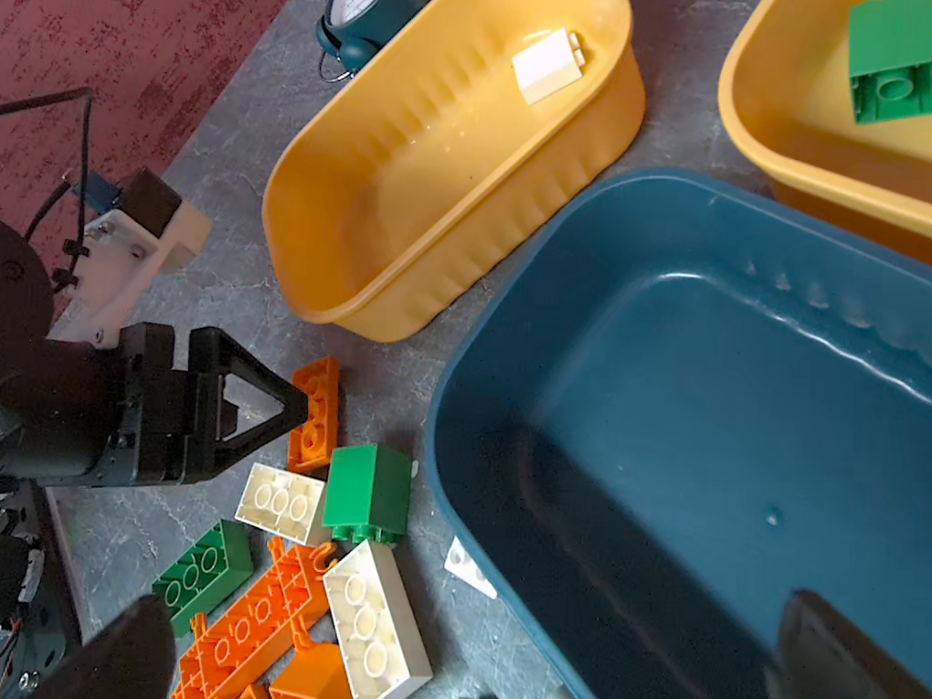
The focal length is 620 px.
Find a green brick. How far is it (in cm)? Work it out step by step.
Position in the image: (366, 502)
Edges: (326, 490), (408, 499)
Apparent span = √((408 - 326)² + (499 - 490)²) = 82 px
Real span ≈ 4.3 cm
Distance = focal length × real span / apparent span = 620 × 4.3 / 82 = 32.5 cm
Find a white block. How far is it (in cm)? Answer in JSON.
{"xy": [366, 593], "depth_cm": 30.0}
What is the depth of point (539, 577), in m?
0.236
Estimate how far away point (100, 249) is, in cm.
30.9
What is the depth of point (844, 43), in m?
0.296
